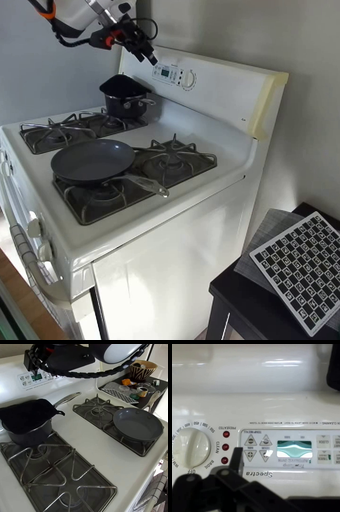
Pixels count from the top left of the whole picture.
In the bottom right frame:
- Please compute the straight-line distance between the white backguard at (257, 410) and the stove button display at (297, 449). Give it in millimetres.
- 76 mm
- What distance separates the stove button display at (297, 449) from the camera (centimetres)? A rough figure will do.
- 25 cm
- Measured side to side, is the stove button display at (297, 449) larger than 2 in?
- No
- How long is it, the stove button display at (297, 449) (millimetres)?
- 44 mm
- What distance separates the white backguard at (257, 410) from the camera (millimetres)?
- 261 mm
